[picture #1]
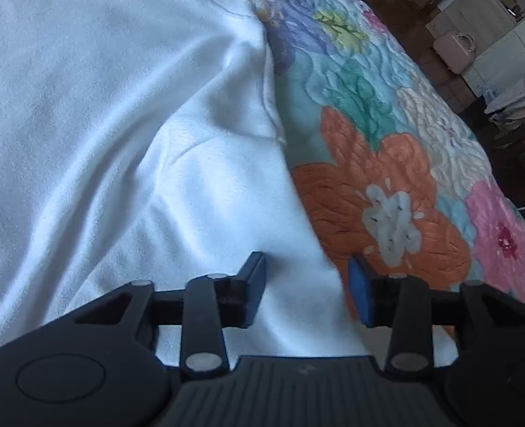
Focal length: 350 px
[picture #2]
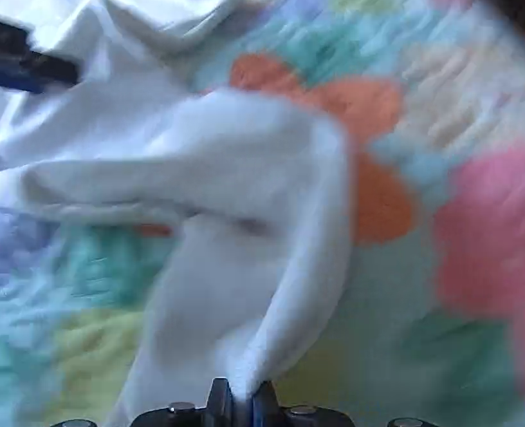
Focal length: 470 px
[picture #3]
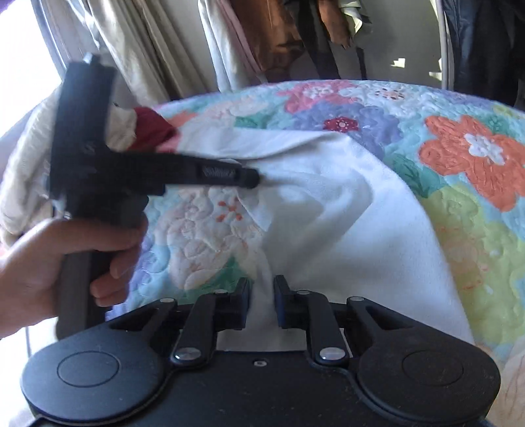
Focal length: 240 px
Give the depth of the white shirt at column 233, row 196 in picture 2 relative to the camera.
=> 7.4 in
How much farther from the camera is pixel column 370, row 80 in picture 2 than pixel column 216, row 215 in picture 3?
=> 3.8 in
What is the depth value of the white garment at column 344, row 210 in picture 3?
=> 6.2 in
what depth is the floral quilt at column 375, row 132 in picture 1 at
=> 11.1 in
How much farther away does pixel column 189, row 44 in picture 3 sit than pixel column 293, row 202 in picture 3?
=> 33.7 in
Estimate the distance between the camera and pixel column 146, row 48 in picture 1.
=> 7.8 in
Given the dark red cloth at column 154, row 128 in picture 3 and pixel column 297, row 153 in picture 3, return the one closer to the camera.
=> pixel column 297, row 153 in picture 3
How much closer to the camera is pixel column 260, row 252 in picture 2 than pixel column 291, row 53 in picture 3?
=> 18.2 in
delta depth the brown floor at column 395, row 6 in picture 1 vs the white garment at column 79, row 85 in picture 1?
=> 79.9 in
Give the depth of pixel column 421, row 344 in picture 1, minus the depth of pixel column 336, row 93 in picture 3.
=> -10.5 in
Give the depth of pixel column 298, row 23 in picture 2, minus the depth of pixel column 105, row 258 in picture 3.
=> 9.3 in
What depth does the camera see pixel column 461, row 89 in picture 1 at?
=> 81.7 in
